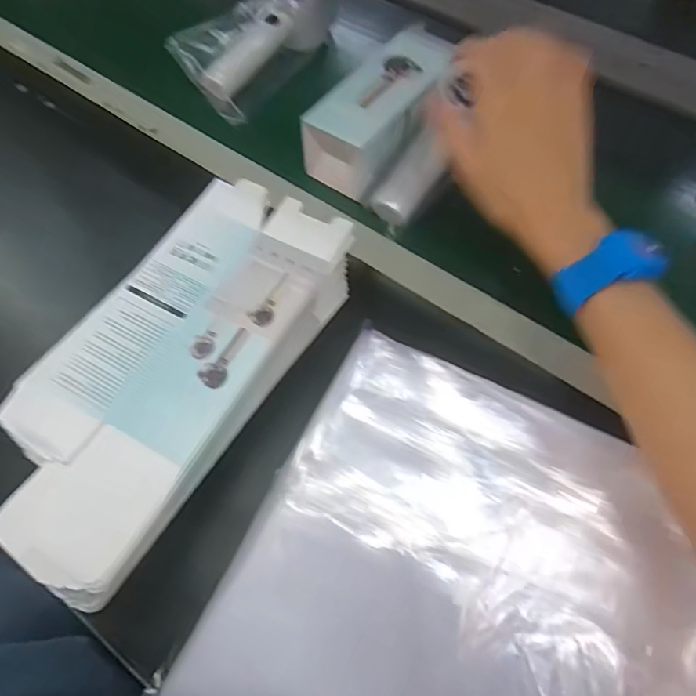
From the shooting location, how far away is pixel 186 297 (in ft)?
1.107

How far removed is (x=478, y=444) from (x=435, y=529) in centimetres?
6.3

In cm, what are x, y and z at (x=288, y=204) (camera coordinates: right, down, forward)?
(-4.2, -10.2, 36.5)

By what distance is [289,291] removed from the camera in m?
0.335

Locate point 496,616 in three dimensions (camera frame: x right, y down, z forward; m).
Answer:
(0.076, 0.138, 0.263)

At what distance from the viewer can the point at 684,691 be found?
25.5 cm

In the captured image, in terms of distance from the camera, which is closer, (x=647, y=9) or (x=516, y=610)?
(x=516, y=610)

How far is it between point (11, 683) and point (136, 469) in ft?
0.349

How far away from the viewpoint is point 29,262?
0.665m

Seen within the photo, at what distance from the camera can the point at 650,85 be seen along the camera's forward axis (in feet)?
1.816

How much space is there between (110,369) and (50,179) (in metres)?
0.450

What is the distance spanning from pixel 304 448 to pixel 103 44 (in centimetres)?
70.5

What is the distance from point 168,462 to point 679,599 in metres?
0.288

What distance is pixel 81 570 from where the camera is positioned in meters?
0.264

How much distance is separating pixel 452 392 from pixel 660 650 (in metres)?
0.175

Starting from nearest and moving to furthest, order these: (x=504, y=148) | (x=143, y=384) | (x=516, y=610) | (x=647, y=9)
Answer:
(x=516, y=610)
(x=143, y=384)
(x=504, y=148)
(x=647, y=9)

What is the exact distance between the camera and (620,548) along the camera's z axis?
279 millimetres

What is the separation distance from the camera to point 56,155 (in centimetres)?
62.8

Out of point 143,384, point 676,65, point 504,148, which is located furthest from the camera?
point 676,65

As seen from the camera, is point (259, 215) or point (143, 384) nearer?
point (143, 384)

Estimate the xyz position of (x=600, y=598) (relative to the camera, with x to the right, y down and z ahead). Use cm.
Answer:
(13.2, 13.0, 26.7)

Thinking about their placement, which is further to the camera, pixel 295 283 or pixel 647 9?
pixel 647 9

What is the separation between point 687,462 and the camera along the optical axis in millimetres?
237
